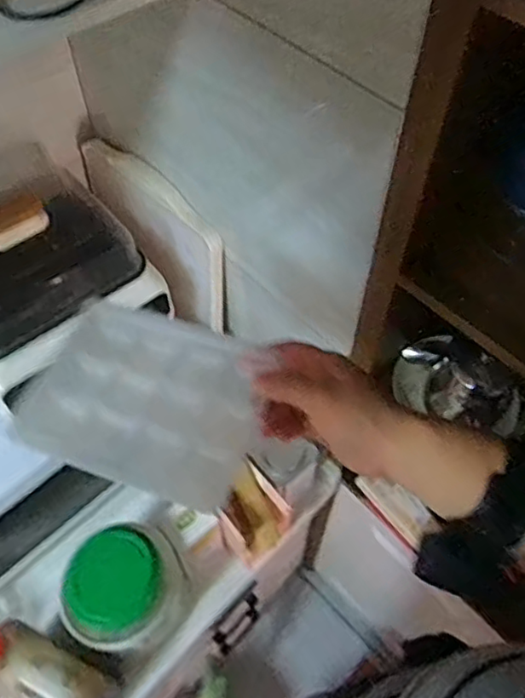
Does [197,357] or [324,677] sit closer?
[197,357]

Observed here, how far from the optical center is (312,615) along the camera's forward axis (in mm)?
1813

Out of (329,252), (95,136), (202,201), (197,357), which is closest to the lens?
(197,357)

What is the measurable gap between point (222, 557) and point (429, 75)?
89.2 centimetres

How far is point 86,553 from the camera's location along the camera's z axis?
0.874 metres

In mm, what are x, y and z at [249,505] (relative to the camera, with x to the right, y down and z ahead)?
(-17, 236, 984)

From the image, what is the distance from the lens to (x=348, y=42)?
458 millimetres

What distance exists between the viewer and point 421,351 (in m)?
0.883

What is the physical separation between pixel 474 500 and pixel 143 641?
0.677m

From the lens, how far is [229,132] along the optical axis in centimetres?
69.4

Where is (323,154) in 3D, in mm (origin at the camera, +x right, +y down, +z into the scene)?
(62, -198, 586)

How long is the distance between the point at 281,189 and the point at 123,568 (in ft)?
1.840

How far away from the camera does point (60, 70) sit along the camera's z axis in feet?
2.900

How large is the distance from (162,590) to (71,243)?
0.517m

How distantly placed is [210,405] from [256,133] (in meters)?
0.335

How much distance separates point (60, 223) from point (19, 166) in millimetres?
193

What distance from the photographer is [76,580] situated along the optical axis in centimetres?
87.2

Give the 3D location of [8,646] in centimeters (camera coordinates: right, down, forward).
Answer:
(-31.2, 36.3, 84.5)

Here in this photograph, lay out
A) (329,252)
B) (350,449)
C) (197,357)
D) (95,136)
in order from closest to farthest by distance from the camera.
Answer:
(350,449)
(197,357)
(329,252)
(95,136)

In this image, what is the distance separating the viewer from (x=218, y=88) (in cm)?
65.1

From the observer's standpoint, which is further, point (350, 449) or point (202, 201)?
point (202, 201)

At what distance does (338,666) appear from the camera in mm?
1793

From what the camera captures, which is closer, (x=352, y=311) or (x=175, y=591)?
(x=352, y=311)
